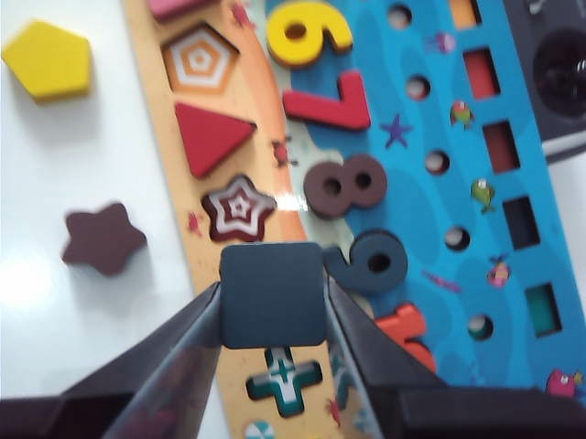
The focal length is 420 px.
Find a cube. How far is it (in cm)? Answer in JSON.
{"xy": [272, 294], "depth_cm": 12.5}
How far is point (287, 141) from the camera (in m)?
0.196
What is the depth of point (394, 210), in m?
0.199
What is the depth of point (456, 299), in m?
0.200
